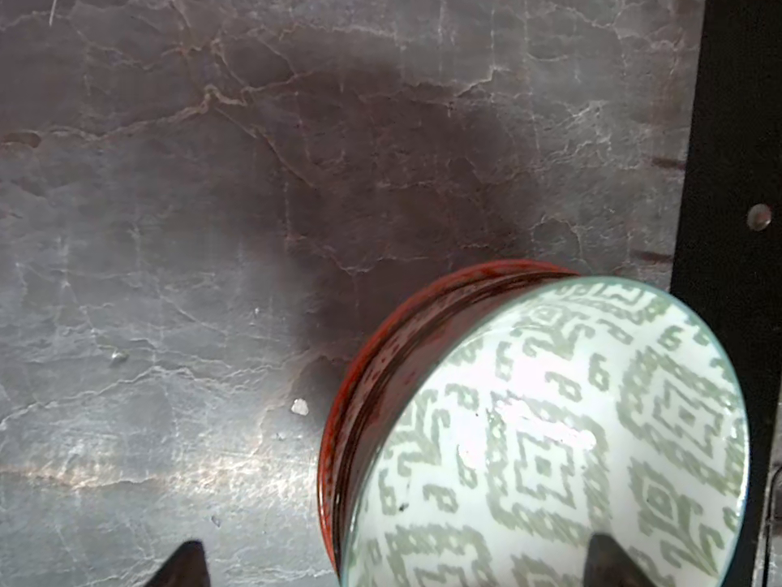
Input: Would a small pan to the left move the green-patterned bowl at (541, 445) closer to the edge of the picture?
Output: Yes.
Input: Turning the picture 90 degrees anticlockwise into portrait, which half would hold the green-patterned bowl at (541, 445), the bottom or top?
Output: Top.
